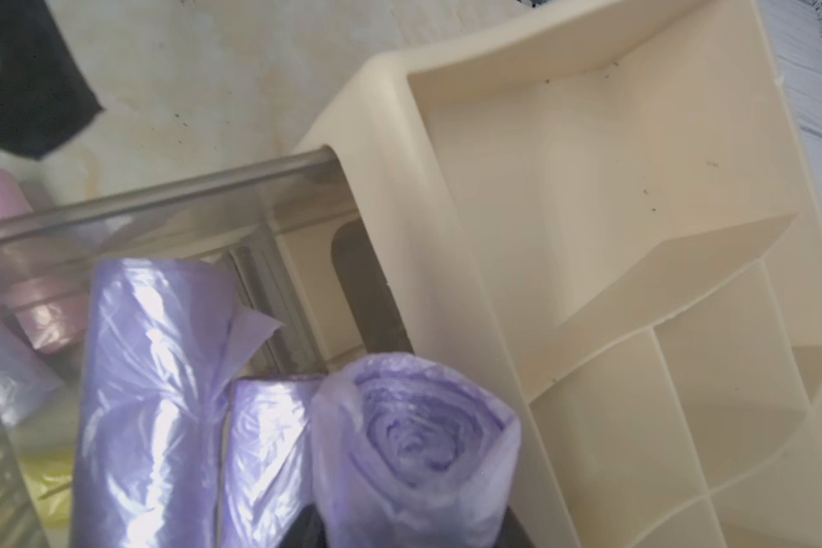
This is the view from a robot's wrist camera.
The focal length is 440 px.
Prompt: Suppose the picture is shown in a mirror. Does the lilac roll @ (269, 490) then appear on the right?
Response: yes

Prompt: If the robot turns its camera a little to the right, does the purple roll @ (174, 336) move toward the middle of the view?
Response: no

